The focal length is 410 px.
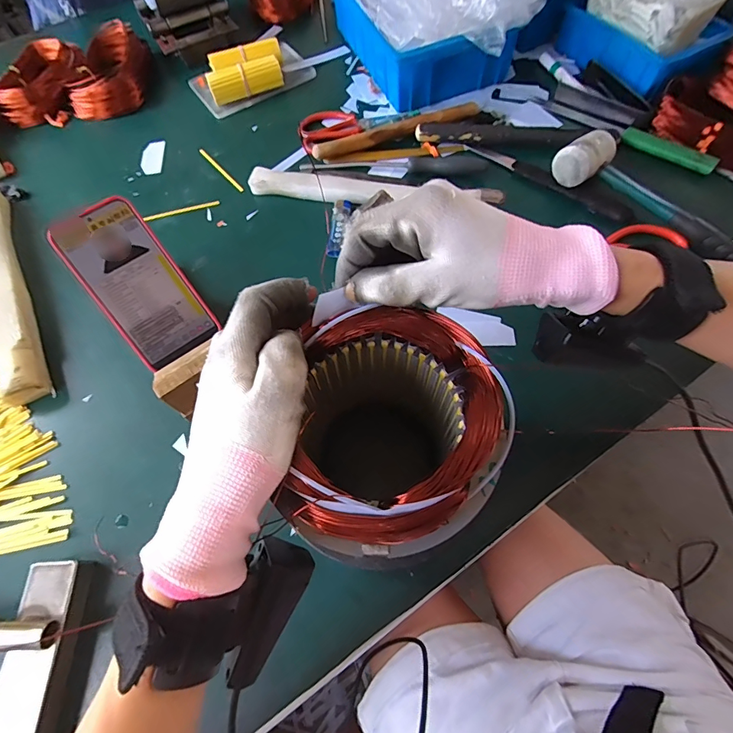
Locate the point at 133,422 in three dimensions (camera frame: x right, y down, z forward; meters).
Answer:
(-0.236, 0.057, 0.412)

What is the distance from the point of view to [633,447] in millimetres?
1023

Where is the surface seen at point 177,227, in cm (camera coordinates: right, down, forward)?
(-24.5, -17.9, 52.7)

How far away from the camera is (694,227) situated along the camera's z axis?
45.0 centimetres

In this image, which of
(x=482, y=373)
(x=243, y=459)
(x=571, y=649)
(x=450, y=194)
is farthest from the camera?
(x=571, y=649)

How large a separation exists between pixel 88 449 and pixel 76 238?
0.668 ft

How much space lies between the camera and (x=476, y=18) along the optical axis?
50.5 cm

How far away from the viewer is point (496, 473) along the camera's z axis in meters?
0.24

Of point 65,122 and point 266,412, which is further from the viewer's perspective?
point 65,122

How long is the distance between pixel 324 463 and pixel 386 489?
0.07m

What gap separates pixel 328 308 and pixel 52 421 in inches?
13.86

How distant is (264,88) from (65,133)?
1.055 feet

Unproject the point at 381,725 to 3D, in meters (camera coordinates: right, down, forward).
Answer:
(0.016, 0.389, 0.441)

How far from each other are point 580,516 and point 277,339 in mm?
1091

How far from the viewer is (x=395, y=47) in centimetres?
53.2

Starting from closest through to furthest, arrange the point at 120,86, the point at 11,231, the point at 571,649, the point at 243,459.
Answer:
1. the point at 243,459
2. the point at 571,649
3. the point at 11,231
4. the point at 120,86

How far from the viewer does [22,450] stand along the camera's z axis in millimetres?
402

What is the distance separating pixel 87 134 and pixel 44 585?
2.097 feet

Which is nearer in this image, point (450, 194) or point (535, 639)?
point (450, 194)

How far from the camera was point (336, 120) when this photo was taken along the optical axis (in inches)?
23.15

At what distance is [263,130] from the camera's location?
0.60m

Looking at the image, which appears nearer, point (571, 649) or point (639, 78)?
point (571, 649)

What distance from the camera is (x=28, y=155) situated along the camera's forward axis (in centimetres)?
61.4
